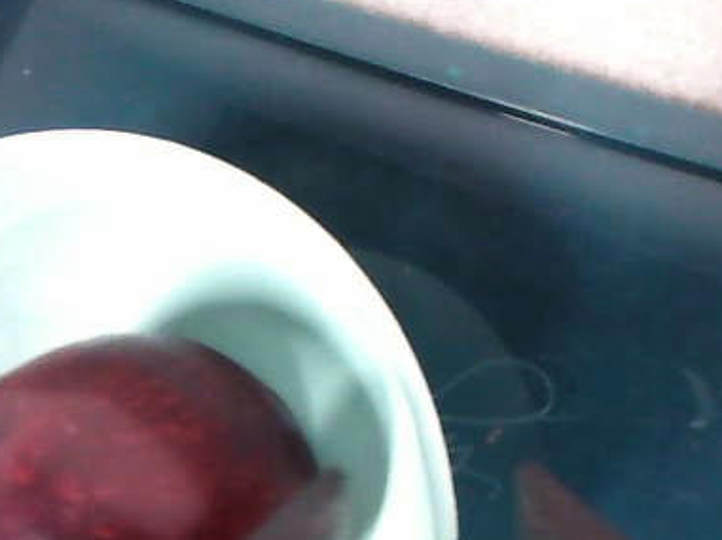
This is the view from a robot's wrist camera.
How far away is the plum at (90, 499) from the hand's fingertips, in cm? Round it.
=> 5 centimetres
